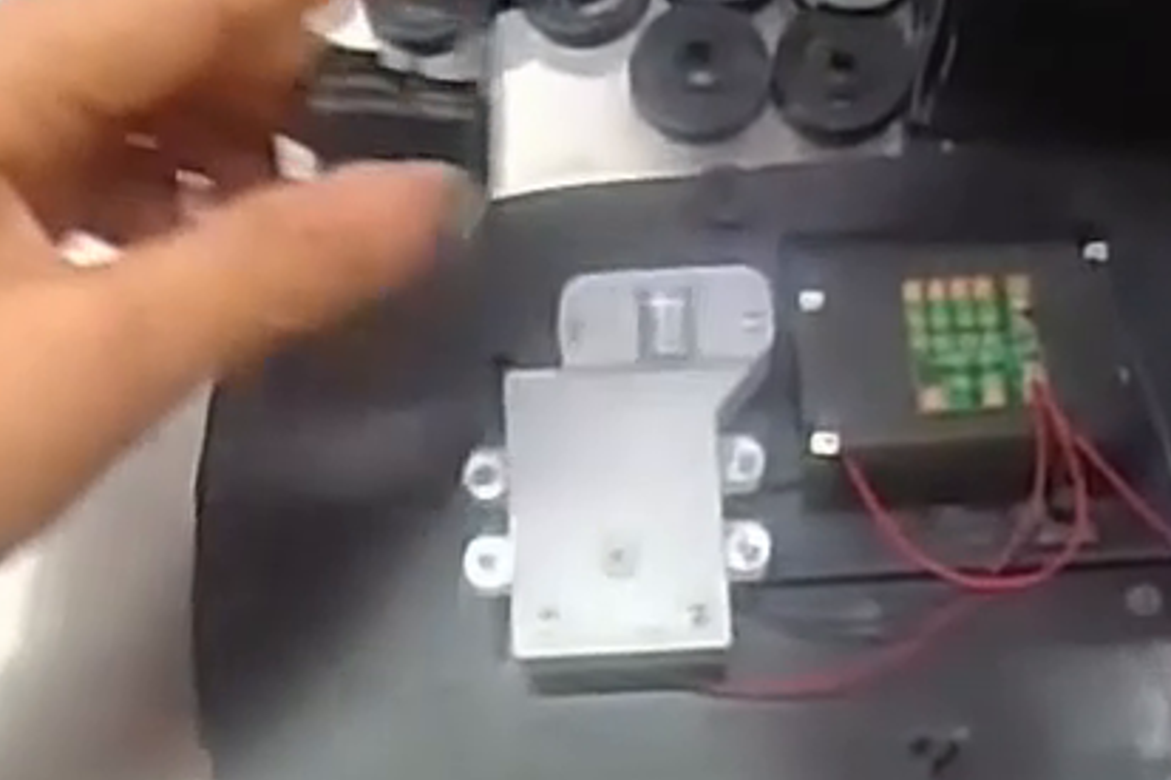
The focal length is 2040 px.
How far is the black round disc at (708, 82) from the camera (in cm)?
39.9
